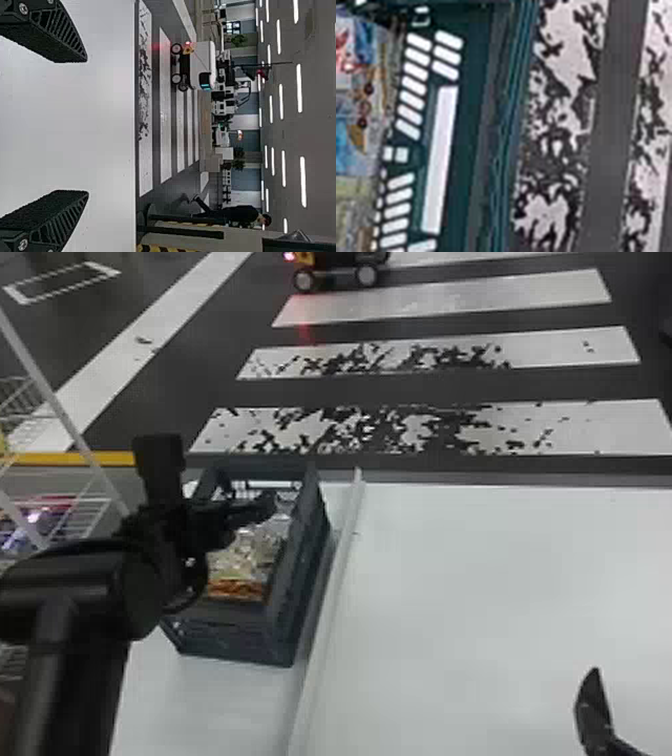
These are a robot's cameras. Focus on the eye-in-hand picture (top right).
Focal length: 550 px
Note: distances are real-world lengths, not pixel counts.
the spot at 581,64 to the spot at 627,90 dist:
36 cm
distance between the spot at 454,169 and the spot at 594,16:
183 cm
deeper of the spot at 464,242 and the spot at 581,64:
the spot at 581,64
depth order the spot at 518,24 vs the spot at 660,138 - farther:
the spot at 660,138
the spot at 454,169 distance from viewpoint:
31 cm
